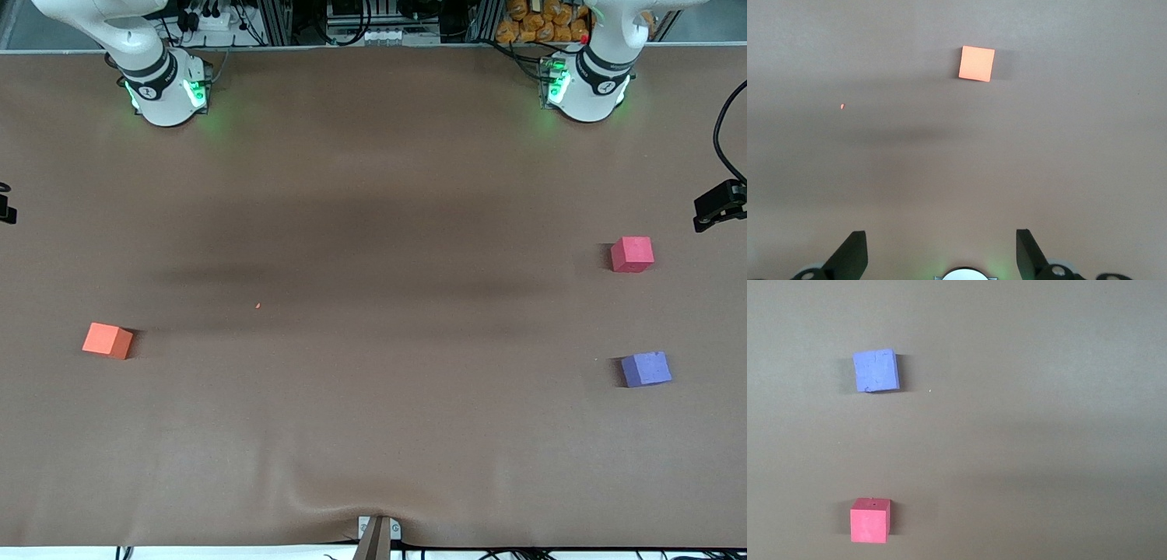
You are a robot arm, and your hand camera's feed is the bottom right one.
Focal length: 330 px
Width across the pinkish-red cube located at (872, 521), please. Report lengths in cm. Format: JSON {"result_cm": 6.8}
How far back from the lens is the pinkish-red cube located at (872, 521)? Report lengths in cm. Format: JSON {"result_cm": 55.3}
